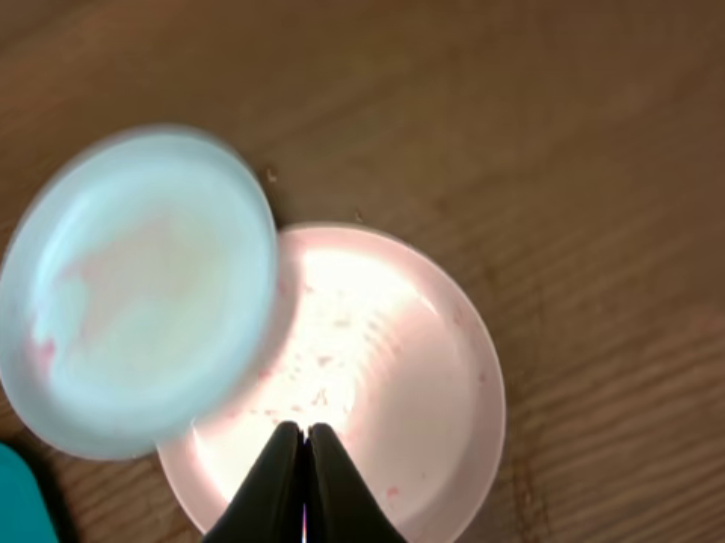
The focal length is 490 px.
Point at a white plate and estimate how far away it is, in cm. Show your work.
Pixel: (136, 279)
Opposite edges: (13, 242), (258, 344)
Size in pixels = √((258 - 13)² + (344 - 242)²) = 265 px
True size ≈ 15.9 cm
Distance from the camera = focal length × true size / size in pixels = 490 × 15.9 / 265 = 29.4 cm
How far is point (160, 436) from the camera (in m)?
0.26
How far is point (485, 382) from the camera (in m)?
0.26
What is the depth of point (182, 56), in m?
0.34
